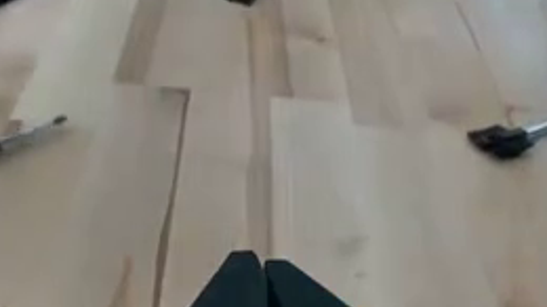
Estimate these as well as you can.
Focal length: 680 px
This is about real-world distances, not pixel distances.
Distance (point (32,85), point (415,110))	20.9 centimetres
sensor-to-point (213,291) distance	9.0 centimetres
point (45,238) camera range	26.9 centimetres
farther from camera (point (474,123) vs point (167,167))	point (474,123)
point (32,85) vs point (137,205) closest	point (137,205)
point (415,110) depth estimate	38.5 centimetres
